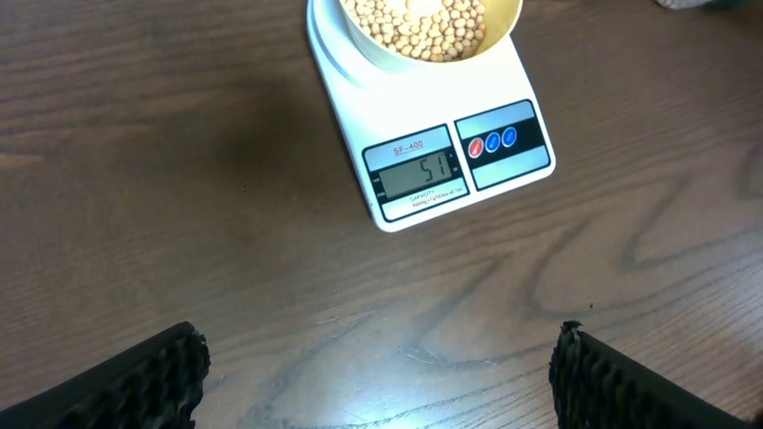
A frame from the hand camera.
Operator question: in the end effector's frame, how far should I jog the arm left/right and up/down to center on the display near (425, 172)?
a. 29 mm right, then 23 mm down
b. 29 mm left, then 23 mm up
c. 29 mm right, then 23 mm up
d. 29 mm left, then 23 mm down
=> a. 29 mm right, then 23 mm down
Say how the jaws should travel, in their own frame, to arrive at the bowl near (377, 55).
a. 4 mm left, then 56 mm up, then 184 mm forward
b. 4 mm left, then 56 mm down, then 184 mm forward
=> a. 4 mm left, then 56 mm up, then 184 mm forward
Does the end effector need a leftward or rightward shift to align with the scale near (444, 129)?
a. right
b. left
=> a. right
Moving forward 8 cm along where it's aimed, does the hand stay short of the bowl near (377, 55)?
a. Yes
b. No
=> a. Yes
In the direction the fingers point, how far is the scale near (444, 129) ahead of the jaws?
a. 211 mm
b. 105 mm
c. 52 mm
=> a. 211 mm
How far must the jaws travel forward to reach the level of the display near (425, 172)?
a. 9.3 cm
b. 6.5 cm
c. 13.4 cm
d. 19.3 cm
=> d. 19.3 cm
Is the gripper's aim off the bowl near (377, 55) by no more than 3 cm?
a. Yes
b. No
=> b. No
